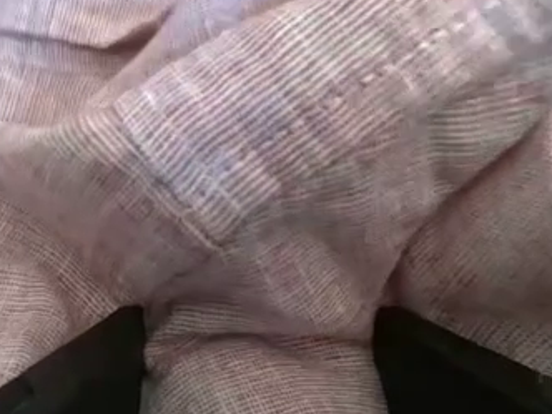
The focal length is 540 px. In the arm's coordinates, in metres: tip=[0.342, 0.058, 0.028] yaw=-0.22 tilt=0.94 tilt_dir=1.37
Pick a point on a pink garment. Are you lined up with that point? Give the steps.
Pink garment: pixel (256, 281)
Spot straight below the gripper: (267, 339)
Gap right in the image ≈ -0.002 m
Gap up in the image ≈ 0.000 m
Image right, in the arm's axes = (cos(yaw), sin(yaw)) = (cos(-0.22), sin(-0.22)) = (0.976, -0.218)
Image up, in the arm's axes = (-sin(yaw), cos(yaw)) = (0.218, 0.976)
Move = gap right · image right + gap up · image up = -0.002 · (0.976, -0.218) + 0.000 · (0.218, 0.976) = (-0.002, 0.000) m
Target = tip + move = (0.342, 0.058) + (-0.002, 0.000) = (0.340, 0.058) m
Length of the move = √((-0.002)² + 0.000²) = 0.002 m
Lined up (within 0.02 m)? 0.002 < 0.02, so yes
